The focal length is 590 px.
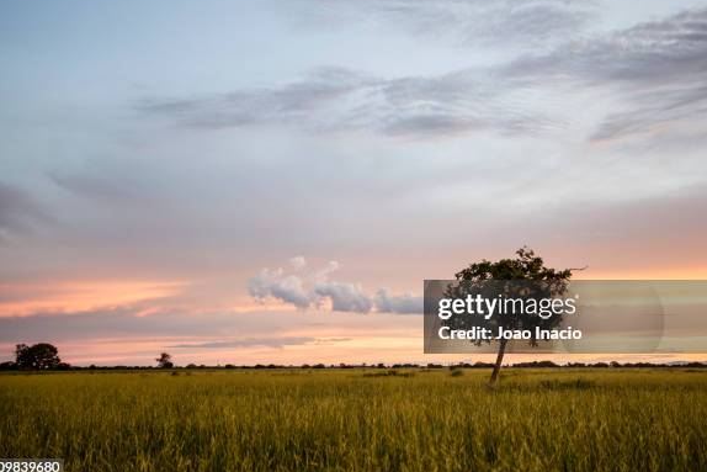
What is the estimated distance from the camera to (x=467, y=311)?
29853mm

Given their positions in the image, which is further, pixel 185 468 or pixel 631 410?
pixel 631 410

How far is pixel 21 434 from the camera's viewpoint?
401 inches

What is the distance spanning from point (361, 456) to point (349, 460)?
29 cm

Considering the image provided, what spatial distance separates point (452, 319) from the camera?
30187mm

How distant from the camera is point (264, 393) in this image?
73.4ft

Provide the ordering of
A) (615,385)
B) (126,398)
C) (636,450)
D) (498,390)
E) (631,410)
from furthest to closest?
(615,385) > (498,390) > (126,398) > (631,410) > (636,450)

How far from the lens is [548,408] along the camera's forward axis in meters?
11.5

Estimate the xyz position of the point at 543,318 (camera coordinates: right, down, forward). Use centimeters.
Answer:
(948, 412, 2937)

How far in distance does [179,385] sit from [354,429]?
81.0 feet

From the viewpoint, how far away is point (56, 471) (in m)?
7.38

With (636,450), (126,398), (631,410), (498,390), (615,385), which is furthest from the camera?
(615,385)

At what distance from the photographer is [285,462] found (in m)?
7.66

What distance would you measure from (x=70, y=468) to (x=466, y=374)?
43117 mm

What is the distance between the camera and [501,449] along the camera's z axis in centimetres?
750

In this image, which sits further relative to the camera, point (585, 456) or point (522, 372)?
point (522, 372)

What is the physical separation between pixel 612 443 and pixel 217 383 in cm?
2678

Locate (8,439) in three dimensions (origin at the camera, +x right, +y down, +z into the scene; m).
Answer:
(-6.06, 3.57, 10.40)

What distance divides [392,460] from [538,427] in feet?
11.4

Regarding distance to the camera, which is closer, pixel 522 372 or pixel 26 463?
pixel 26 463

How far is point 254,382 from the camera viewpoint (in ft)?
111

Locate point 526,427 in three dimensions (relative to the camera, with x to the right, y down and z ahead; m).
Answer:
(2.87, 3.18, 9.81)

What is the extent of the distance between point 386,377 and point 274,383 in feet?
33.3
